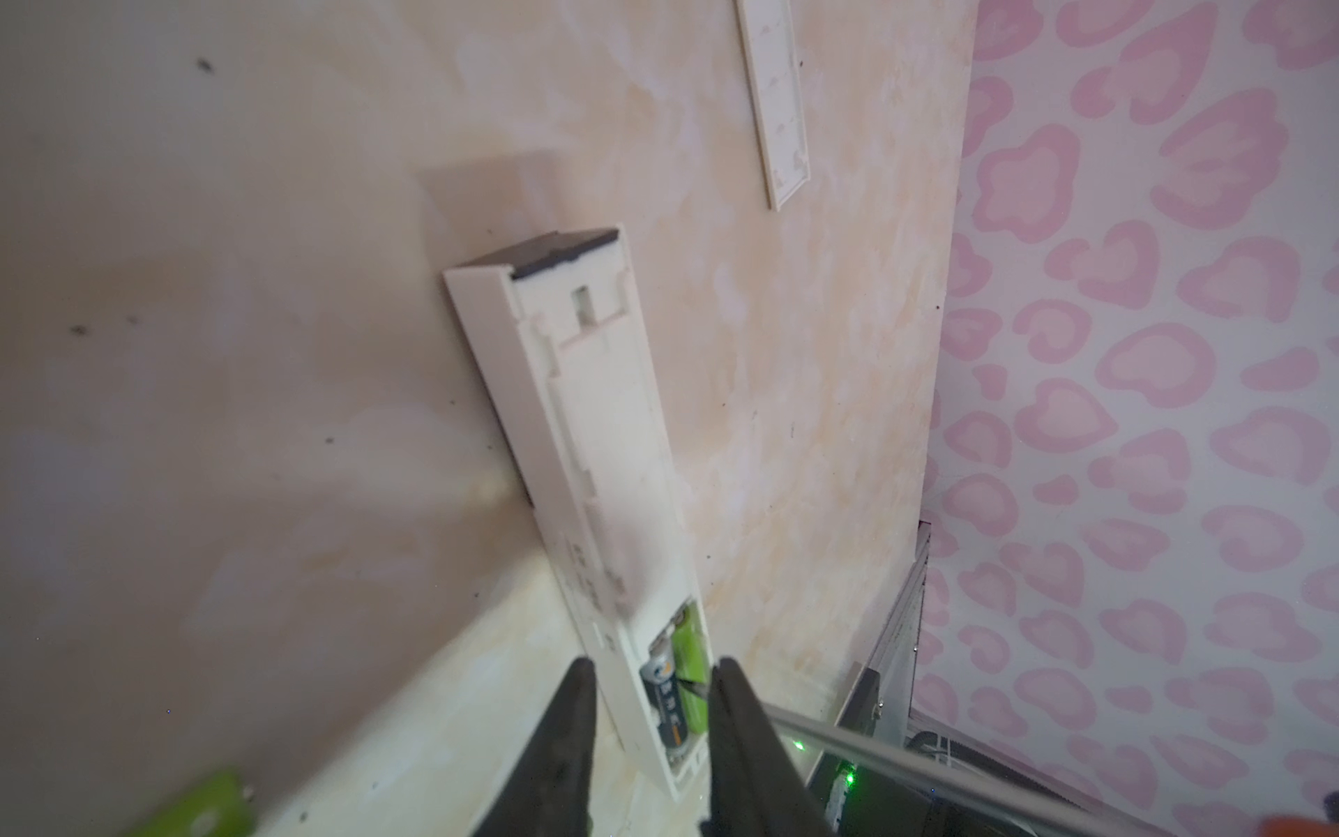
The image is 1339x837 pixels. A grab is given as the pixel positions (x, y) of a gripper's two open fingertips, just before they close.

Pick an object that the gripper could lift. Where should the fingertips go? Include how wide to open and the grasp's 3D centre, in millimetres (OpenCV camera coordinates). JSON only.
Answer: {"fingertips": [[476, 615], [671, 427]], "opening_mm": 69, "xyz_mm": [-15, 20, 118]}

